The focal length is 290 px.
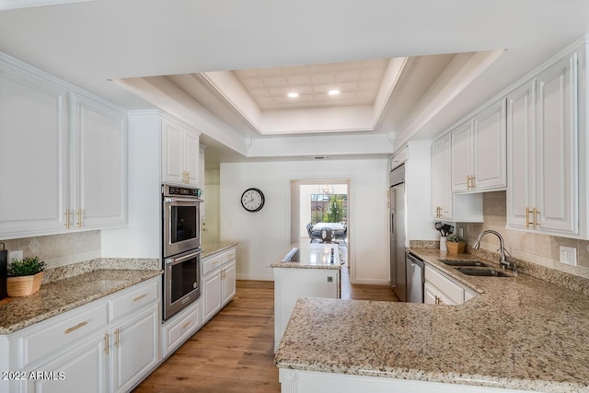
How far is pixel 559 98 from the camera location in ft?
5.17

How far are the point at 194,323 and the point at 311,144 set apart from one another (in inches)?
122

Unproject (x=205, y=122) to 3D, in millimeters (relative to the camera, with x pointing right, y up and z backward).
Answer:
(-1047, 868, -3367)

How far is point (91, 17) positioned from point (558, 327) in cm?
253

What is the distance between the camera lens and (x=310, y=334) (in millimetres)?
1203

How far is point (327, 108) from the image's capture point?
4.30 meters

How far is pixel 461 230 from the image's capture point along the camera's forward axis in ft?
11.5

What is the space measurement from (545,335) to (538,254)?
4.30ft

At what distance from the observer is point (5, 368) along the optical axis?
1.37 m

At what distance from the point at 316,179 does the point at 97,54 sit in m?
4.05

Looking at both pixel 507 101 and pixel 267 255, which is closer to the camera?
pixel 507 101

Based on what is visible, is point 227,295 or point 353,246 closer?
point 227,295

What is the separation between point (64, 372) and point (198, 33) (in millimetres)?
2003

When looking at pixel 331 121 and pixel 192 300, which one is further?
pixel 331 121

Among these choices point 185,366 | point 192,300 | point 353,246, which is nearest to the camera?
point 185,366

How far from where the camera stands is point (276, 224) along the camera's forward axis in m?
5.48

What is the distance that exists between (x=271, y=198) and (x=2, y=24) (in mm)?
4329

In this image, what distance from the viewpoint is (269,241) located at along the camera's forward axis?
5.50m

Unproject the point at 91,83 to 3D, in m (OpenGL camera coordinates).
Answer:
(-1.42, 0.79, -2.00)

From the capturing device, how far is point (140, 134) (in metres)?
2.56

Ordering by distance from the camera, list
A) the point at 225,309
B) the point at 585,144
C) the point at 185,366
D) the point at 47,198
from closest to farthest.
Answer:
the point at 585,144
the point at 47,198
the point at 185,366
the point at 225,309

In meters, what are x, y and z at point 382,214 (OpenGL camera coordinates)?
(1.59, -0.33, -5.16)

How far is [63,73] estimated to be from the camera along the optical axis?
1.85 meters
